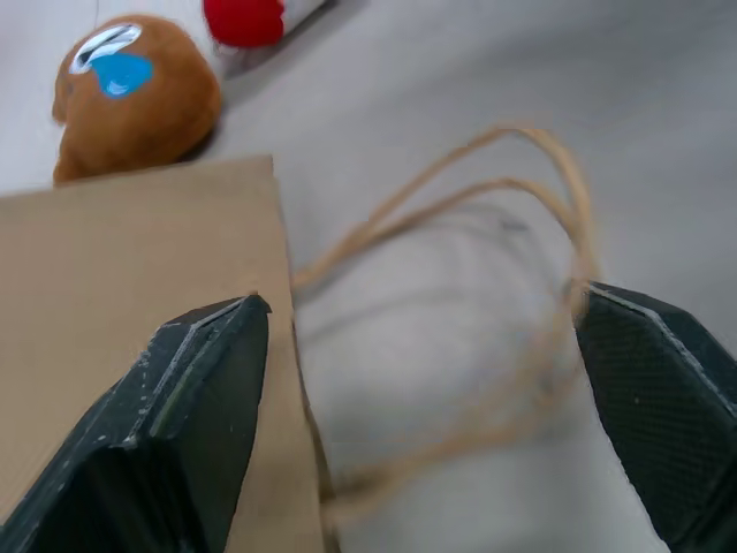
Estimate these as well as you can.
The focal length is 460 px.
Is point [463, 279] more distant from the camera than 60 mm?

Yes

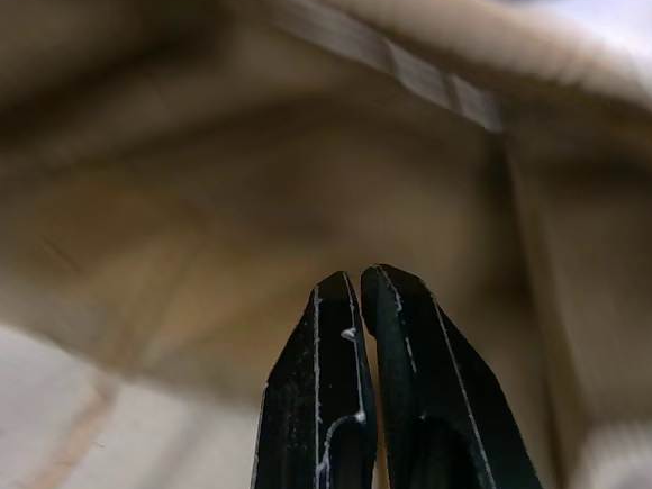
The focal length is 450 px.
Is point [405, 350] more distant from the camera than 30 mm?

Yes

